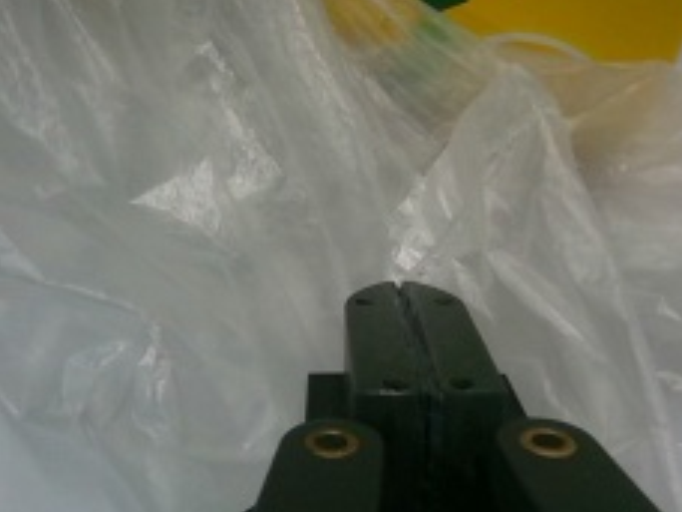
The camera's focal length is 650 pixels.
(1) what depth is the spot at pixel x=423, y=217 at
I need it in inches.
Solution: approx. 4.4in
(2) I want to know how far the spot at pixel x=151, y=91 is from the camera. I need it in inches.
Solution: approx. 5.4in
(3) Where along the depth axis is the spot at pixel x=55, y=339, counting from the camera? I need it in inches.
Solution: approx. 4.2in
(4) Check: the spot at pixel x=303, y=480 nearer than 5in to camera? Write 1 for yes and 0 for no.
Solution: 1
